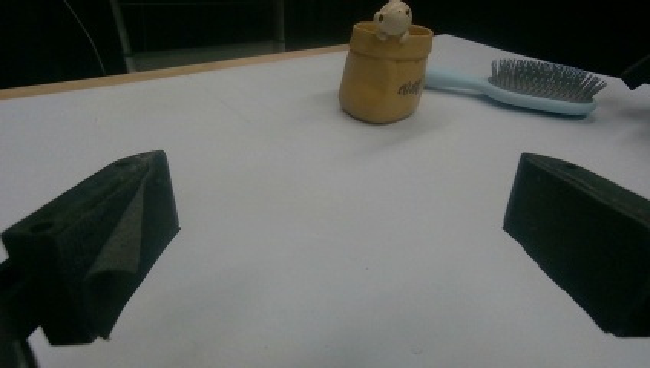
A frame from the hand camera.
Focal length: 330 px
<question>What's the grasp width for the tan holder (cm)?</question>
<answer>7.1</answer>
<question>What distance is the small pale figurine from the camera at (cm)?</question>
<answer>25.5</answer>
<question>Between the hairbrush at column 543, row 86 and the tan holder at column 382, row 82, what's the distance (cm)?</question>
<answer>20.0</answer>
